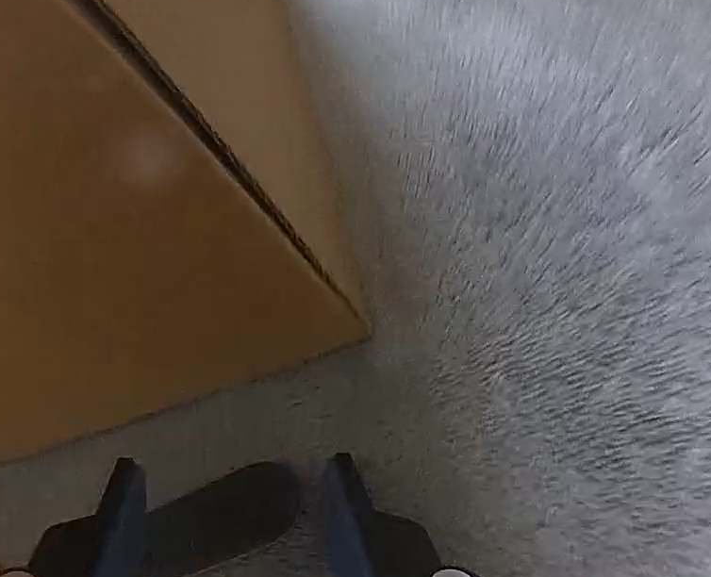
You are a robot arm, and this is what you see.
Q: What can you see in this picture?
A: A brown box, a grey fuzzy carpet-like surface, a dark object with a rounded end, and two dark gripper fingers.
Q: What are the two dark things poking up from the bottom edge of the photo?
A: They look like the fingers of the gripper that the camera is mounted on.
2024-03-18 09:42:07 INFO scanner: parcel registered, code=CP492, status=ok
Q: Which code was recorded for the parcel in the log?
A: CP492
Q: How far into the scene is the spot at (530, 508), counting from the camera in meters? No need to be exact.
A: Roughly 0.09 m
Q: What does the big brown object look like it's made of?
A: Cardboard
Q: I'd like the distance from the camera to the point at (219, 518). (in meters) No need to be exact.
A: Roughly 0.11 m
